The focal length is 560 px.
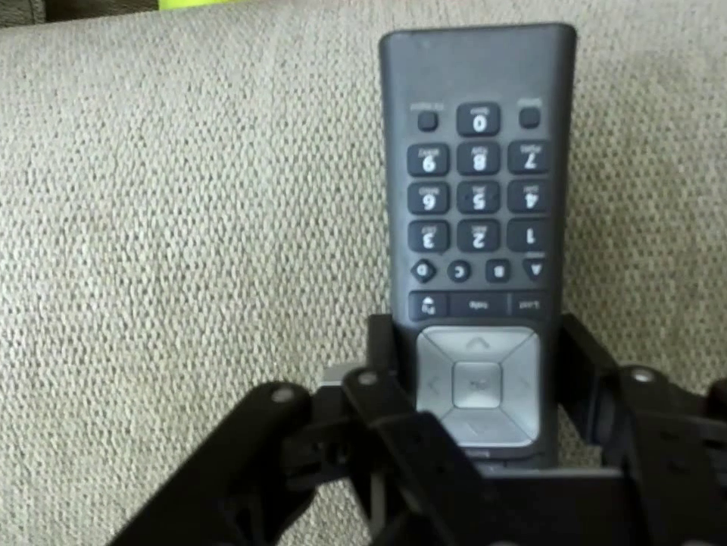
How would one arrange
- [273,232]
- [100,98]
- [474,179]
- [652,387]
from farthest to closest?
1. [100,98]
2. [273,232]
3. [474,179]
4. [652,387]

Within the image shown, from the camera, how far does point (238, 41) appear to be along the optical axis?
0.708 ft

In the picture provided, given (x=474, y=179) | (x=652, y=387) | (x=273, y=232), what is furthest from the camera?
(x=273, y=232)

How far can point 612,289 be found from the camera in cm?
17.3

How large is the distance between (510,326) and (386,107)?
2.64 inches

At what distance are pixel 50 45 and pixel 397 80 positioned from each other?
17.1cm

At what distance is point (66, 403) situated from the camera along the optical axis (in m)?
0.187

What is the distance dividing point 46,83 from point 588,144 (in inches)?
7.78

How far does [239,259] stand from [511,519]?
0.127 metres

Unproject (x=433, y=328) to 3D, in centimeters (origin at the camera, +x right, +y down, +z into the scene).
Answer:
(1.9, 1.5, 15.2)

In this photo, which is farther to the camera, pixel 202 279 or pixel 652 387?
pixel 202 279

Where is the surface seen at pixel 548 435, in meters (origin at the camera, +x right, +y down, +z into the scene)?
(0.052, 0.045, 0.154)

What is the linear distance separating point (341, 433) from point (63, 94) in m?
0.172

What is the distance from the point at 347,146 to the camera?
7.20 inches

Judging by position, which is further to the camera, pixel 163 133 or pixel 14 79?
pixel 14 79

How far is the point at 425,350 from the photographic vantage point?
15.3cm

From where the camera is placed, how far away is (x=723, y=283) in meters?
0.170

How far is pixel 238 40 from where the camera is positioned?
216mm

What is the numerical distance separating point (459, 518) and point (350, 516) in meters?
0.131

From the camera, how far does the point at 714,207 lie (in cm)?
17.1

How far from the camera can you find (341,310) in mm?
178

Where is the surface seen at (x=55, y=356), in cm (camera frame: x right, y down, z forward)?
(-10.2, 2.8, 18.5)

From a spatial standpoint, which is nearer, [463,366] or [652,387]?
[652,387]
